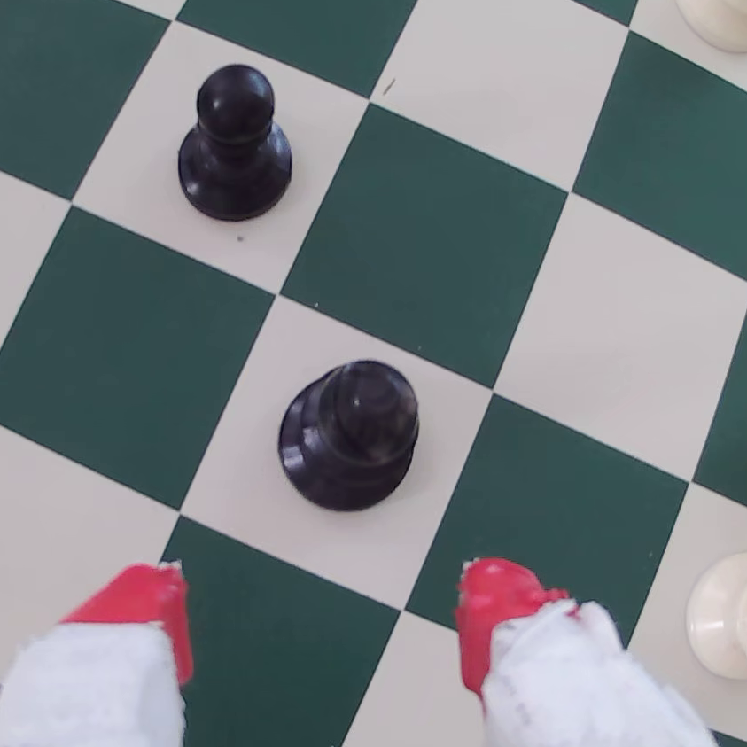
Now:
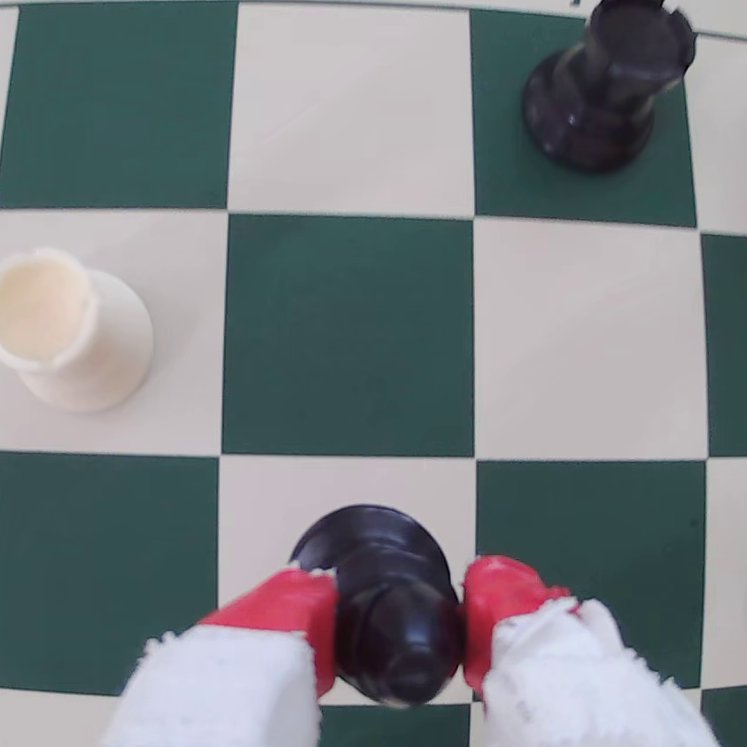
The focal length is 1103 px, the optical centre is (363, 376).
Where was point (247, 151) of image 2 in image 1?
out of view
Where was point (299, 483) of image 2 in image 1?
out of view
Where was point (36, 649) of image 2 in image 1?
[632, 181]
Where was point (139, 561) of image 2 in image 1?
[730, 156]
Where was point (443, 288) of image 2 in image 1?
out of view
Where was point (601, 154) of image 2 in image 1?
out of view
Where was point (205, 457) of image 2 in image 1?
out of view
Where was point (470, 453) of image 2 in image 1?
out of view
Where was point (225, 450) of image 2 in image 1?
out of view
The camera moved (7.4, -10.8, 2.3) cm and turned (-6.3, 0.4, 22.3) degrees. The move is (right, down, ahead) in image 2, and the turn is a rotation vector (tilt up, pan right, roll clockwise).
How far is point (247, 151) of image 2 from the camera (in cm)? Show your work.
In image 1: out of view, so can't triangulate
Depth ≈ 16.3 cm
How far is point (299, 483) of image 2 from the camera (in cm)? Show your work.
In image 1: out of view, so can't triangulate
Depth ≈ 15.8 cm
